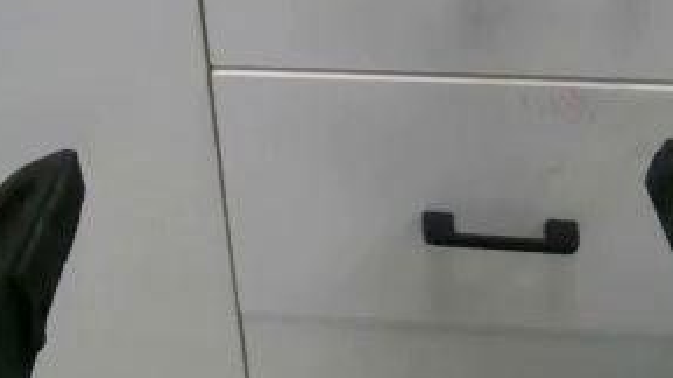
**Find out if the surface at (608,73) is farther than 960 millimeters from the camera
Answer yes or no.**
No

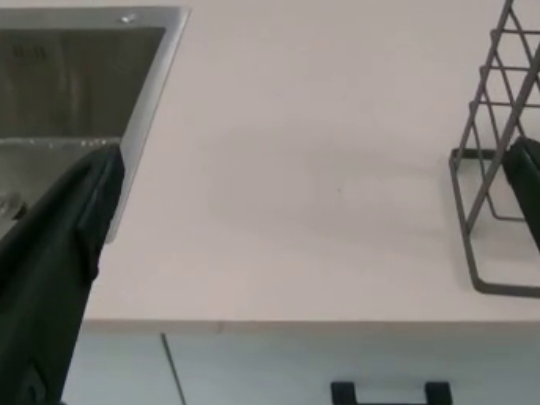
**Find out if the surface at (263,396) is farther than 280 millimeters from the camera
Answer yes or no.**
Yes

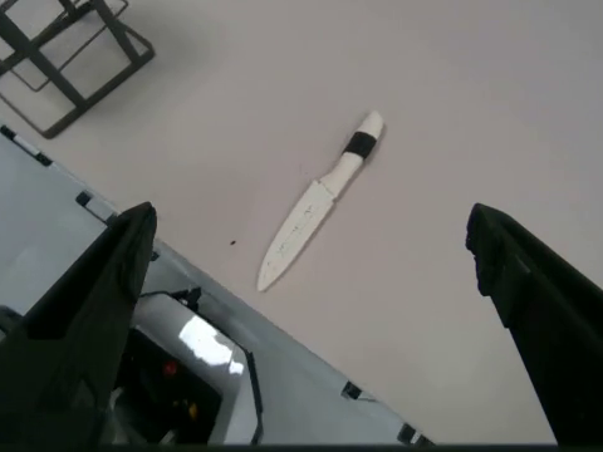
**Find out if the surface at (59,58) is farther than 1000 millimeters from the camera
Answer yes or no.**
No

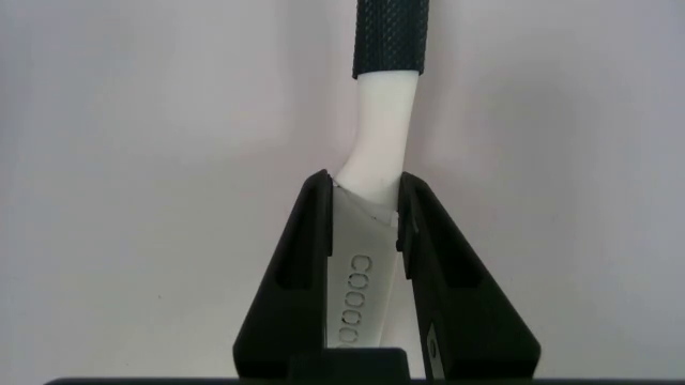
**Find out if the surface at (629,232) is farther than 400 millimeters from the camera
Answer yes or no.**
No

